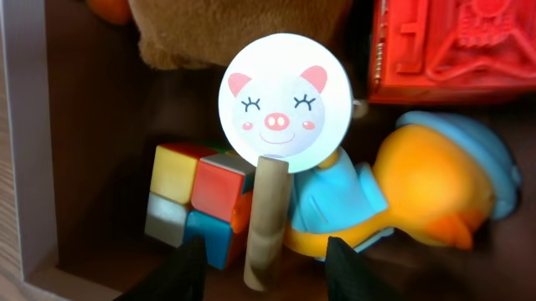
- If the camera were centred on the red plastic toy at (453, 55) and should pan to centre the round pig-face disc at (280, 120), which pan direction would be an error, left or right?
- Right
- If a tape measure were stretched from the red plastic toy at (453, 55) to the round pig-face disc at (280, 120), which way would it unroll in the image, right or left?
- Left
